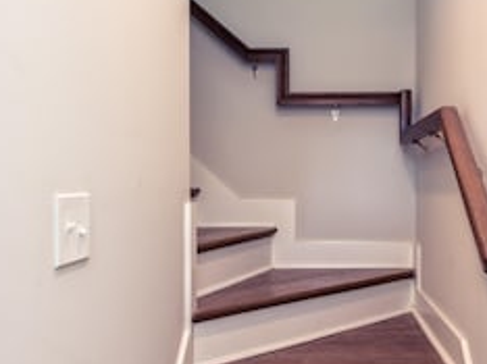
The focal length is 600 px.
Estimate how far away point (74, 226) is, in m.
0.972
